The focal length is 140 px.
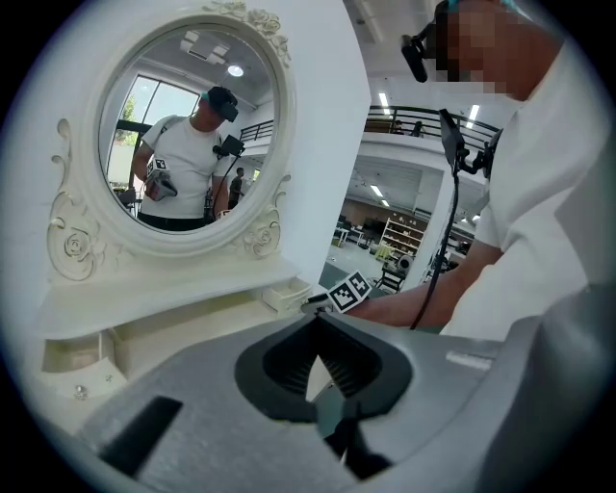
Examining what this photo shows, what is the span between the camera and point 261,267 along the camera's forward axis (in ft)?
1.61

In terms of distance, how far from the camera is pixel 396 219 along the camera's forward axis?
16.182 feet

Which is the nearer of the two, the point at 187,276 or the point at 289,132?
the point at 187,276

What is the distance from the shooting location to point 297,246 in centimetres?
73.6

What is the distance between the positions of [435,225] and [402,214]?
10.046 feet

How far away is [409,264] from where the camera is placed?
277.9cm

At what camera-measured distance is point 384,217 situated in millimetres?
5072

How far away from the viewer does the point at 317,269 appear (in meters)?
1.07

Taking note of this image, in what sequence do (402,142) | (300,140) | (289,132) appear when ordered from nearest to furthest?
(289,132), (300,140), (402,142)

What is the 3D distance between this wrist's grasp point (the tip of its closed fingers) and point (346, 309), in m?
0.24

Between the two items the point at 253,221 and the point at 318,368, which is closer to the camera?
the point at 318,368

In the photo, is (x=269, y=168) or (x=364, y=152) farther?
(x=364, y=152)

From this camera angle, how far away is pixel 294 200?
1.889 ft

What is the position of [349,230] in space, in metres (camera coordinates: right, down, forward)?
(1.543, -0.592, 5.527)

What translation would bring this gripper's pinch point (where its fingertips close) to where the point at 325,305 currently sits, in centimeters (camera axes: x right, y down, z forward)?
(3.3, 10.7, 26.0)

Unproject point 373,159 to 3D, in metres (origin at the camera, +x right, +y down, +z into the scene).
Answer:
(1.388, -1.889, 2.749)

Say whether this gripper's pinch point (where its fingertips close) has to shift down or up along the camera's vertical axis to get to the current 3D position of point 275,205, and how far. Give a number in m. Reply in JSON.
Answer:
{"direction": "up", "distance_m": 0.196}

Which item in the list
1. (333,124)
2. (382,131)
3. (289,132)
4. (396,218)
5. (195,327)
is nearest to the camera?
(195,327)

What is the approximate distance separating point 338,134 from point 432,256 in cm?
273.2

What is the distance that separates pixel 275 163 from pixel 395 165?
3.32 metres

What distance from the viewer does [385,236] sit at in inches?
200.78

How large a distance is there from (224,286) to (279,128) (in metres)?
0.49

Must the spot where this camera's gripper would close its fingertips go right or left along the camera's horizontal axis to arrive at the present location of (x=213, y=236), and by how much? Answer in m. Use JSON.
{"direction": "left", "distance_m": 0.270}

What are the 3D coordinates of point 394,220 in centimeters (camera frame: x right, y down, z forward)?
(314.4, -96.8, 496.9)

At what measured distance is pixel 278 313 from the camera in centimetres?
39.9

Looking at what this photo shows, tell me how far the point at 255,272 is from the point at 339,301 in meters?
0.28

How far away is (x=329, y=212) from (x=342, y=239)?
4887 mm
